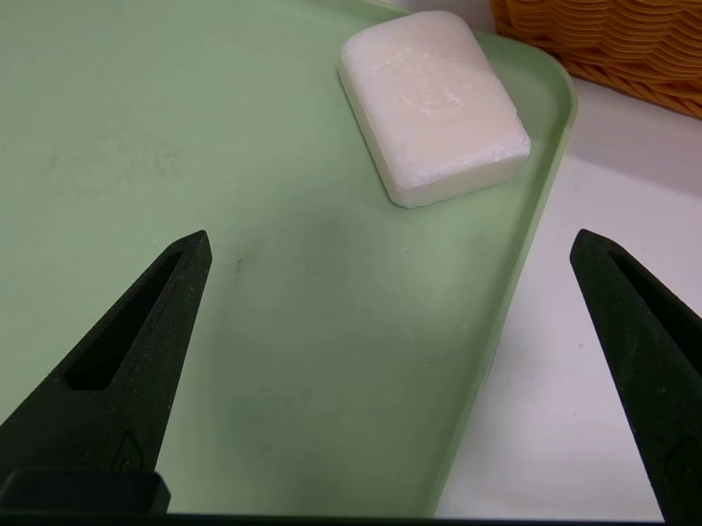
Input: At what distance from the camera does the surface at (660, 90) appear (metres)? Just the number.
Output: 0.216
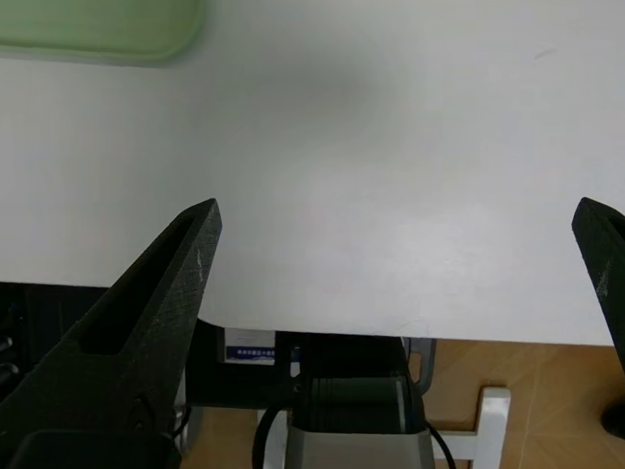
Input: At what distance from the camera does the surface at (134, 122) appear (metres)? Just the number.
Output: 0.292
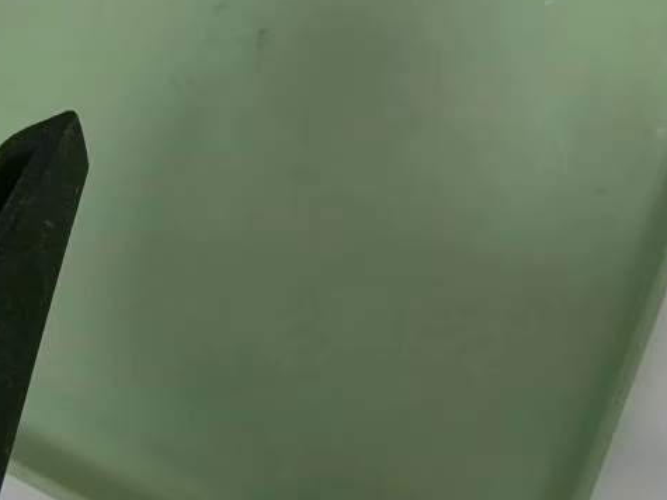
Input: At what distance from the camera does the surface at (214, 399) appear (metres)? Just the number.
Output: 0.208
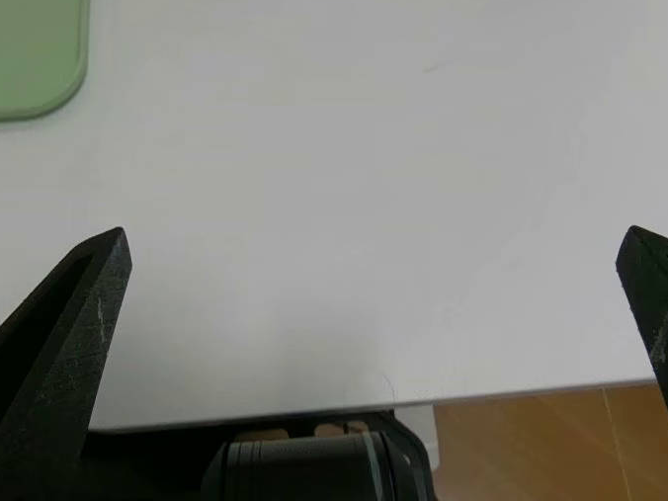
Input: At what distance from the camera does the surface at (393, 267) appear (metres)? Just the number.
Output: 0.323
